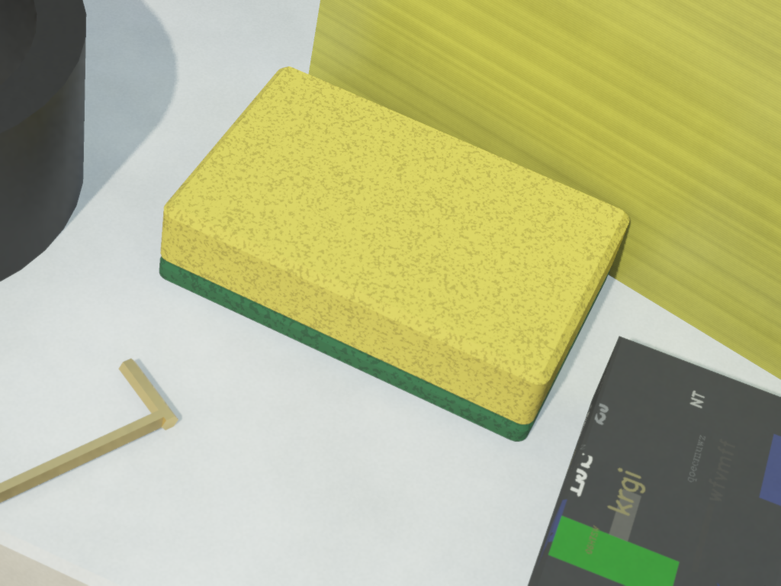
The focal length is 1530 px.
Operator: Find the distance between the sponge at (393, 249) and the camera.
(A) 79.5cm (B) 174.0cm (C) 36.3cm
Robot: C
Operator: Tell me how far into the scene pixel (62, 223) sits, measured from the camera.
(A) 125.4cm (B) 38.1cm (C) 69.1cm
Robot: B
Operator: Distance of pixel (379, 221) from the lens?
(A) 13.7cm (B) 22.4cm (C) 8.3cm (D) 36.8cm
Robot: D
